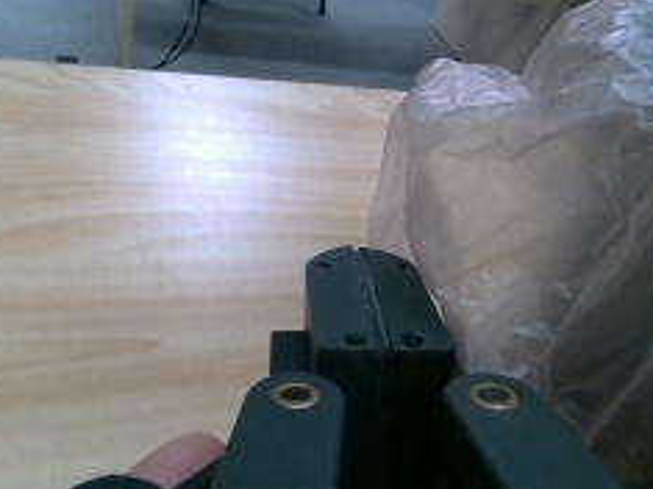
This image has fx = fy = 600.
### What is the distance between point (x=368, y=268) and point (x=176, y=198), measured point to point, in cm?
Estimated: 18.2 cm.

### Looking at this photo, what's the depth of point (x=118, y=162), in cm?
Point (x=118, y=162) sits about 27.9 cm away.

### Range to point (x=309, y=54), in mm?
Around 1917 mm.

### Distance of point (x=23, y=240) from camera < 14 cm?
No.

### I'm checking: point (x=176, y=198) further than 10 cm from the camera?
Yes.

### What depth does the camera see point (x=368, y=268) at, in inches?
I'd estimate 4.3 in.

